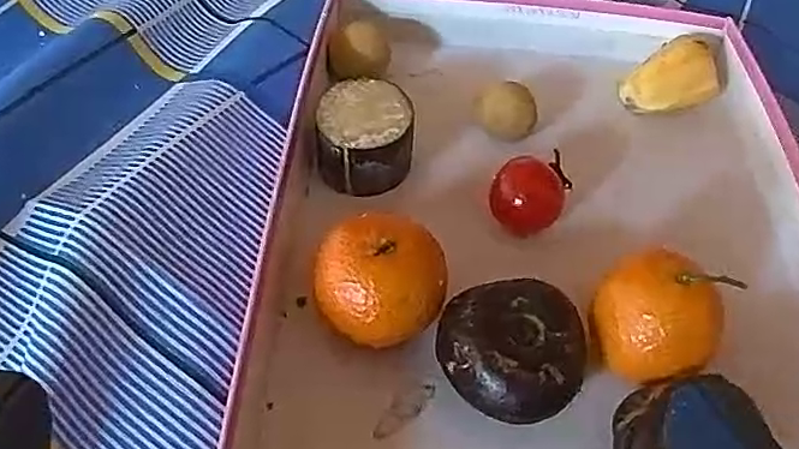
Treating the image as a 2D array with row 0 at the bottom, is the dark wrinkled fruit at (512, 343) in a lower-numbered row than the red cherry tomato at (525, 192)?
(a) no
(b) yes
(b) yes
Treated as a south-up map, would the dark wrinkled fruit at (512, 343) lie to the south of the red cherry tomato at (525, 192)?
(a) yes
(b) no
(b) no
Which half of a mirrored copy of this photo contains the red cherry tomato at (525, 192), left or right?
(a) right
(b) left
(b) left
Because of the red cherry tomato at (525, 192), which side of the frame is the risky lane, left or right?
(a) right
(b) left
(a) right
